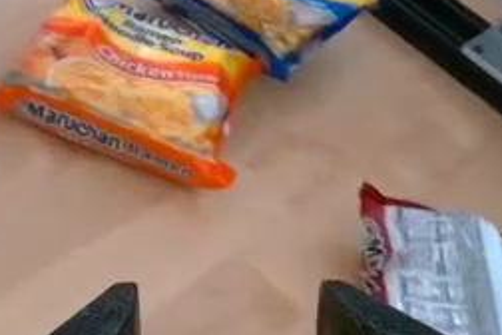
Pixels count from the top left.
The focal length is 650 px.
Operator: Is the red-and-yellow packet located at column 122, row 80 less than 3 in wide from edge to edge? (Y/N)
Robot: N
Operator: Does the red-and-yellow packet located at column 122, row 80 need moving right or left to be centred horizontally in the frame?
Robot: right
